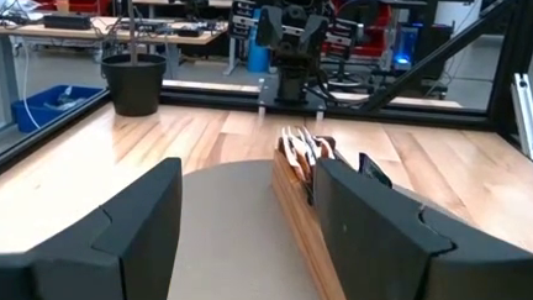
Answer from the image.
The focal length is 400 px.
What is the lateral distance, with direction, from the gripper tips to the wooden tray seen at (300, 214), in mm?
72 mm right.
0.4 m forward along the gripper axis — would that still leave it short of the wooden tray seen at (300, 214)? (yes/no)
No.
